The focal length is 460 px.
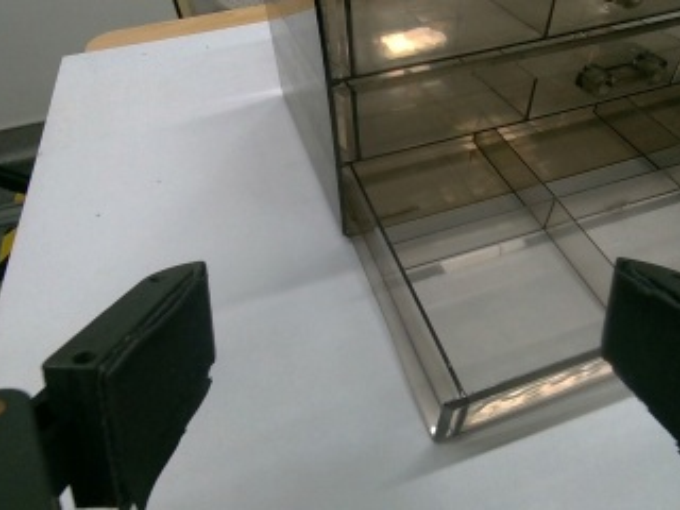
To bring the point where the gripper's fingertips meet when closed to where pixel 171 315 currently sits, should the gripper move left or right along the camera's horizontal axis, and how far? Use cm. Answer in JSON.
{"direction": "left", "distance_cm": 4.1}

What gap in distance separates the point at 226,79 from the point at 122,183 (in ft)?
0.355

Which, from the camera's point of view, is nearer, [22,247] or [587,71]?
[587,71]

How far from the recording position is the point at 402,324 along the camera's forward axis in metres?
0.169

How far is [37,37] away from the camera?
1.240m

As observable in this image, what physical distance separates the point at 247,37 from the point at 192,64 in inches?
2.00

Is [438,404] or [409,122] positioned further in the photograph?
[409,122]

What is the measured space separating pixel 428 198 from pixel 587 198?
72 millimetres

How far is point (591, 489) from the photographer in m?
0.128

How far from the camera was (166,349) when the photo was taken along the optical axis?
7.3 cm

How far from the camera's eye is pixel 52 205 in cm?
23.2

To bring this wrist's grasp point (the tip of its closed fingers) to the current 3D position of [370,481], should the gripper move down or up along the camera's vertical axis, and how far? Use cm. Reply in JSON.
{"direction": "down", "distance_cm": 5.9}

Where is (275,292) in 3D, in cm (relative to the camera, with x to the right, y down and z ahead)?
(-2.6, 1.5, 18.5)

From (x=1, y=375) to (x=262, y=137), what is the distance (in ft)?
0.527

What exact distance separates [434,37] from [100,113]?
224 mm

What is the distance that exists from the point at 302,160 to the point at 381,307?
0.100m

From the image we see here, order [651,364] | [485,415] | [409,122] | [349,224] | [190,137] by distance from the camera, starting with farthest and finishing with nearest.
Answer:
[190,137] → [349,224] → [409,122] → [485,415] → [651,364]

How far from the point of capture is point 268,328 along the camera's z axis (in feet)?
0.571

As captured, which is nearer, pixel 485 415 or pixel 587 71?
pixel 485 415

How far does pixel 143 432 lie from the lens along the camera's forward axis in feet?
0.218

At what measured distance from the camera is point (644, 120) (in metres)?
0.238

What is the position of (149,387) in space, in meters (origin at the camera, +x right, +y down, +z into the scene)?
(-0.028, 0.019, 0.068)

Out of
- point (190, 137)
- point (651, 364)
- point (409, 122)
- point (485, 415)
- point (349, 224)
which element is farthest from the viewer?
point (190, 137)

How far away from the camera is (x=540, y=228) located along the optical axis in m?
0.196

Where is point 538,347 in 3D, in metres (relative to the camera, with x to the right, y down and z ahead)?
(0.070, 0.033, 0.159)

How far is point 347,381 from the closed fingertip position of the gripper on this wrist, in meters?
0.058

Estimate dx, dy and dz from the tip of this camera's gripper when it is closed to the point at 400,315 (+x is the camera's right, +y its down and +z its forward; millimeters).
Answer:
(9, 15, 57)
